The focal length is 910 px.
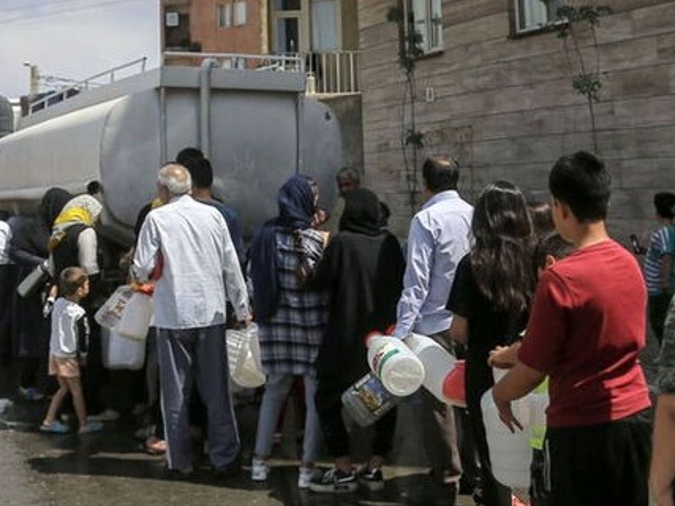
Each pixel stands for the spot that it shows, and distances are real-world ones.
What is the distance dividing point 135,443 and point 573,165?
4.51m

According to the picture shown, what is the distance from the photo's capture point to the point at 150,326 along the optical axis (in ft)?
20.9

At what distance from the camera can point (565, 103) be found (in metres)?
11.3

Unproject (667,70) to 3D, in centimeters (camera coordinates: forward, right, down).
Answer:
(988, 354, -196)

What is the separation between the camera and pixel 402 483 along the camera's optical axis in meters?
5.57

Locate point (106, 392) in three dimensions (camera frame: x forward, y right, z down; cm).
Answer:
(721, -185, 112)

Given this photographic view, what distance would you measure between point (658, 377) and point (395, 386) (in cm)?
221

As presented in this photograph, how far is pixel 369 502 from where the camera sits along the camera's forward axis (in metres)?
5.24

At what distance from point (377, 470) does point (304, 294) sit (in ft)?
3.71

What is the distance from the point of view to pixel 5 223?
9.41 metres

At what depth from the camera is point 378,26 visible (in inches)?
573

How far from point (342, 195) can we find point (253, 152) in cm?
169

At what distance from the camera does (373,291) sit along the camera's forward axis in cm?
533

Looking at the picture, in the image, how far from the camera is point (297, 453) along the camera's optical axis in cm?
632

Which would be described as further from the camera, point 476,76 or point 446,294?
point 476,76

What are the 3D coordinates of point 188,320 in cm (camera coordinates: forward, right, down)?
(561, -92, 42)

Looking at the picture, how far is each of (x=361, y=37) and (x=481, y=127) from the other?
3516 millimetres

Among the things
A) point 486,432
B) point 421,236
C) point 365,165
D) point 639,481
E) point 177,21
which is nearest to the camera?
point 639,481

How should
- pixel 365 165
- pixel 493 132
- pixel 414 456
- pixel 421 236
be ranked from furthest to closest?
1. pixel 365 165
2. pixel 493 132
3. pixel 414 456
4. pixel 421 236

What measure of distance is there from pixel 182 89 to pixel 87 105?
79.3 inches

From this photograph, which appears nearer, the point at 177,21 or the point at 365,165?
the point at 365,165

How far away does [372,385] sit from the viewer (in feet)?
16.3

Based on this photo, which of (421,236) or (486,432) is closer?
(486,432)
